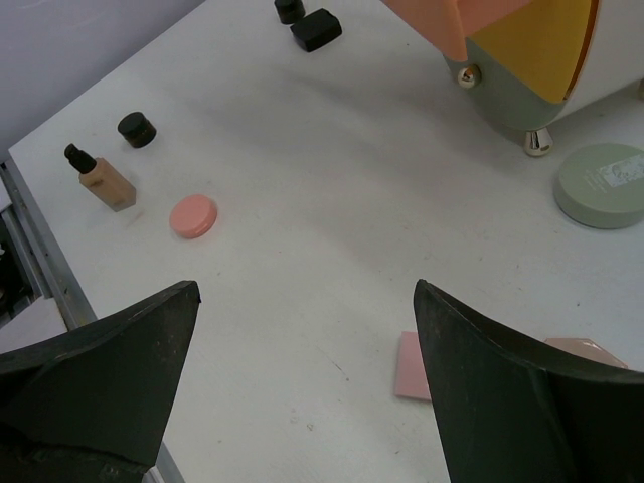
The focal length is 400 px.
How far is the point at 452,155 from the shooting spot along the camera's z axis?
422mm

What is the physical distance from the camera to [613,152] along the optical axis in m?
0.336

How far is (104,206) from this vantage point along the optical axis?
0.550m

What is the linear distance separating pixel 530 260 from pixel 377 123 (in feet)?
0.795

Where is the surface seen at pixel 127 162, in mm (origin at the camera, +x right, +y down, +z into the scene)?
(-294, -128, 590)

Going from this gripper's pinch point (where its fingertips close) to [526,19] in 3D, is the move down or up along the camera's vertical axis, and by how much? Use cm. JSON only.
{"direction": "up", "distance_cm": 17.5}

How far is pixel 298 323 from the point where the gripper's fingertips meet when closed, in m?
0.229

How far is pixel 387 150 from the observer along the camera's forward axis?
0.452m

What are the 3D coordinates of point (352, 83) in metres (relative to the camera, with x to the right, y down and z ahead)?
(0.041, -0.223, 0.533)

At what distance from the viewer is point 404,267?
0.370 m

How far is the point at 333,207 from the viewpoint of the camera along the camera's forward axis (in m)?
0.432

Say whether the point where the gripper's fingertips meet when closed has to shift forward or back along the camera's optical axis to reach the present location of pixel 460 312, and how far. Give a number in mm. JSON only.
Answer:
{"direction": "back", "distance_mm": 39}

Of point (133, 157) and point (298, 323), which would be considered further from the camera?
point (133, 157)

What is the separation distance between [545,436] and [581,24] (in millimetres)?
284

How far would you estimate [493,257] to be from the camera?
1.148ft

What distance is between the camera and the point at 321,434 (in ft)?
1.032

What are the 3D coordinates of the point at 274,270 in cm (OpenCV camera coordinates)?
(-5.0, 2.4, 41.1)

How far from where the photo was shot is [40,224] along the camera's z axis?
1.896 feet

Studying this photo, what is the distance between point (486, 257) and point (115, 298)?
1.328 feet

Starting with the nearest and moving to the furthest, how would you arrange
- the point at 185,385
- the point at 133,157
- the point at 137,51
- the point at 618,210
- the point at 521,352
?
the point at 521,352 → the point at 618,210 → the point at 185,385 → the point at 133,157 → the point at 137,51

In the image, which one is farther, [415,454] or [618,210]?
[618,210]

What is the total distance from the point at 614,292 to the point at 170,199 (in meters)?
0.488

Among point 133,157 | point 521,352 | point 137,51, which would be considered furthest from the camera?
point 137,51

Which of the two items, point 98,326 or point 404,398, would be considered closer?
point 98,326

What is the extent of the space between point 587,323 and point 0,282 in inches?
26.29

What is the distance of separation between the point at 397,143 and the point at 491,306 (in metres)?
0.217

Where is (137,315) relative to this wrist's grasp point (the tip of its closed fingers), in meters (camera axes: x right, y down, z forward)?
(-0.043, 0.002, -0.045)
